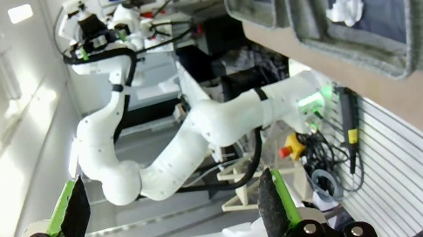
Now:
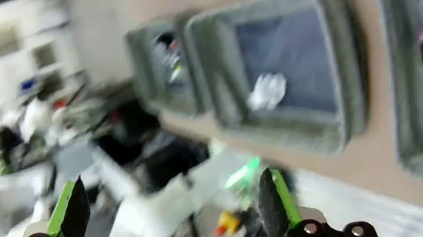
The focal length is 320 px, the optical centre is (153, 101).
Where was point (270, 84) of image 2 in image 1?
[348, 6]
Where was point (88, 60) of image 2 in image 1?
out of view
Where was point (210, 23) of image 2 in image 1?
out of view
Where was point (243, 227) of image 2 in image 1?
[307, 154]
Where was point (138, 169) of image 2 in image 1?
[216, 88]
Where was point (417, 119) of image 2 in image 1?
out of view
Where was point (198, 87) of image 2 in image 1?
[280, 0]
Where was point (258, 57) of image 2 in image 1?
out of view
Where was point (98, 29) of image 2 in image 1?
out of view
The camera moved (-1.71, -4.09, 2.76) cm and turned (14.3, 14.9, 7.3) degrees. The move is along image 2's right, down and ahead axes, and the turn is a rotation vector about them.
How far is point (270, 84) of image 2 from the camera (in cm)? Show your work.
Match in image 1: (348, 6)
Lens distortion: too large to triangulate
Estimated depth ~ 50.8 cm
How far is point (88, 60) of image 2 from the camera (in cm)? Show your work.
Match in image 1: out of view, so can't triangulate
Estimated depth ~ 508.5 cm
